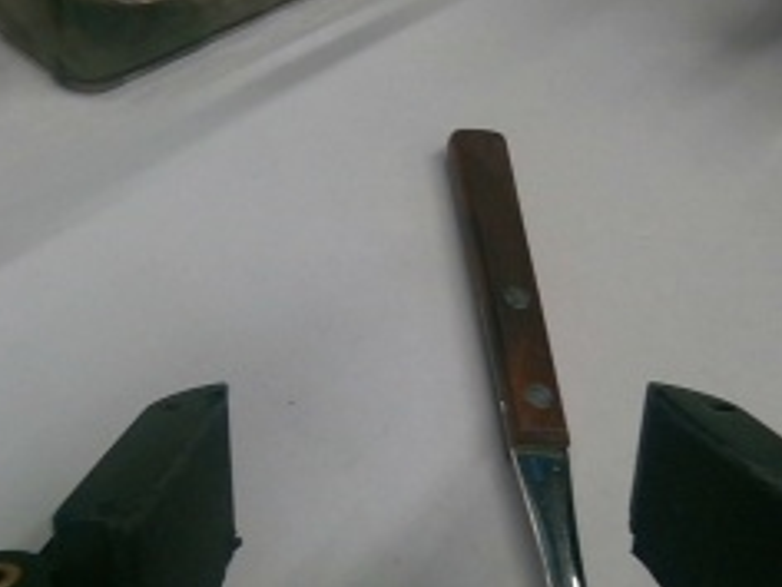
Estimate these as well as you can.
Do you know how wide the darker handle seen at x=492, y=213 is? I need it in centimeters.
1.4 cm
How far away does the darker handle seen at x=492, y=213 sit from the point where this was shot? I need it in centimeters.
17.9 cm
